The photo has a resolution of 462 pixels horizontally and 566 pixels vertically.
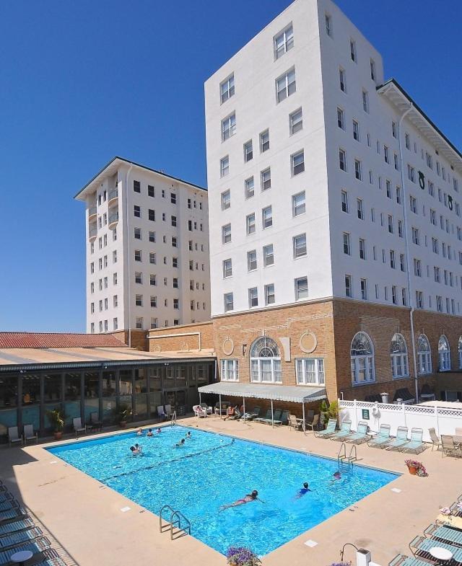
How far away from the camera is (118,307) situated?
44500mm

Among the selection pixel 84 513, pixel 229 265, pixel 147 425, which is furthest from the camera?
pixel 229 265

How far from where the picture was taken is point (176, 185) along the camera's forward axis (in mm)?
50344

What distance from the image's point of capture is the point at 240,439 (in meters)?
21.9

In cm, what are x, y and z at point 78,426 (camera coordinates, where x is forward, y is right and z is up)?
(2395, -873, -822)

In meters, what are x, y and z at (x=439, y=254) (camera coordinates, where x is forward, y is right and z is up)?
(37.72, 18.76, 2.60)

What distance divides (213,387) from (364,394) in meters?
10.2

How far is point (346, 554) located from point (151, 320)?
3807cm

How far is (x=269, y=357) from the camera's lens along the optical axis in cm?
2764

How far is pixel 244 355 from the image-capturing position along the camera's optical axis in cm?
2931

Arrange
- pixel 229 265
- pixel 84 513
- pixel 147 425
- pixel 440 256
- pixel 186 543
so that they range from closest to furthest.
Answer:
pixel 186 543 → pixel 84 513 → pixel 147 425 → pixel 229 265 → pixel 440 256

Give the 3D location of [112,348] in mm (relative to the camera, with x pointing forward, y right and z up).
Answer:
(40125, -11309, -6294)

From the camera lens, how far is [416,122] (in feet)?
118

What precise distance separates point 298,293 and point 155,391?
11691mm

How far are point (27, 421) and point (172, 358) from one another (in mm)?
9518

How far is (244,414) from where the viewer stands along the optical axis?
27.0 metres

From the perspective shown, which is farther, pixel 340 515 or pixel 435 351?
pixel 435 351

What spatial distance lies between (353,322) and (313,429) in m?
6.73

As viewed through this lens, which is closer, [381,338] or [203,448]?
[203,448]

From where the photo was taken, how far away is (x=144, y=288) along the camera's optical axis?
45469mm

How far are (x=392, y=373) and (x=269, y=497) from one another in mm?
17342

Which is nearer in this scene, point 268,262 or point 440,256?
point 268,262

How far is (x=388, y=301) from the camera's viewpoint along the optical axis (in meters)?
29.0
